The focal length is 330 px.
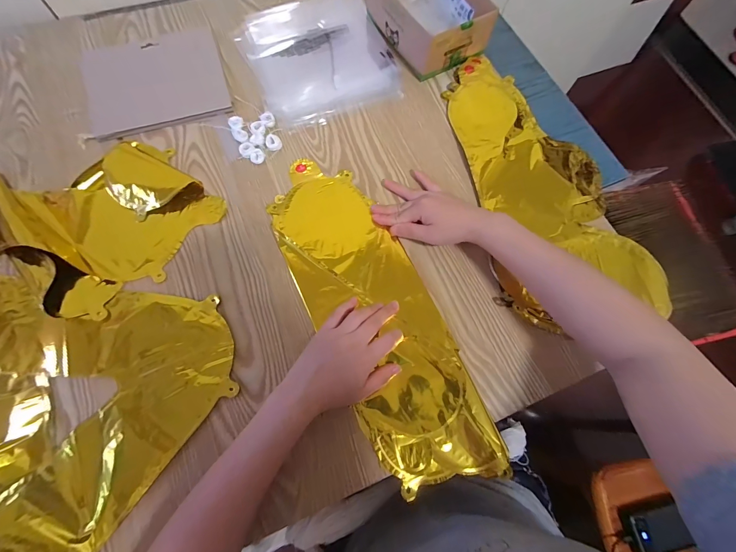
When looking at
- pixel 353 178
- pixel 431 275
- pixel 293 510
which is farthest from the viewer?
pixel 353 178

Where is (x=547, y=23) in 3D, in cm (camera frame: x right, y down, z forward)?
(62.0, -87.2, 112.7)

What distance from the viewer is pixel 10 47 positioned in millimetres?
518

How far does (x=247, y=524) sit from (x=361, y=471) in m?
0.115

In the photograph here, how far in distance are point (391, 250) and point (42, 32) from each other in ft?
2.252

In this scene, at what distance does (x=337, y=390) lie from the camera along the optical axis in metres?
0.324

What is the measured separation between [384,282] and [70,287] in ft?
1.217

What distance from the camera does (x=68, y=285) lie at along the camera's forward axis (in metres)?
0.382

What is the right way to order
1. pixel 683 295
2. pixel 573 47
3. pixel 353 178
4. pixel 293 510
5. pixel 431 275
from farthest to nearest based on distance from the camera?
pixel 573 47
pixel 683 295
pixel 353 178
pixel 431 275
pixel 293 510

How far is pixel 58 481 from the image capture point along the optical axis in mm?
323

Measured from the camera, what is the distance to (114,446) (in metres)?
0.342

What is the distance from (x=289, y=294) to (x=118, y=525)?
277 millimetres

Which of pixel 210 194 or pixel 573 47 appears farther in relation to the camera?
pixel 573 47

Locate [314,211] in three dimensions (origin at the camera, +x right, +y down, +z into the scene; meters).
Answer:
(-0.071, -0.086, 0.435)

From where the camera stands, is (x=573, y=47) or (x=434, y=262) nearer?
(x=434, y=262)

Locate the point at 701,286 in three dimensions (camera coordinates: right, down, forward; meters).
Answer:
(0.707, 0.022, 0.691)

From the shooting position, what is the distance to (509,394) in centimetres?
37.0

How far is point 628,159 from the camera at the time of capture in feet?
6.930

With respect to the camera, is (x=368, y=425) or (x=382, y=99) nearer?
(x=368, y=425)

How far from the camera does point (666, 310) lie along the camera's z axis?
41.0 cm

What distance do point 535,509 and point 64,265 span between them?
0.669 meters

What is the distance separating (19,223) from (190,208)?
0.184 metres

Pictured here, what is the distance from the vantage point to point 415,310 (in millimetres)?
395
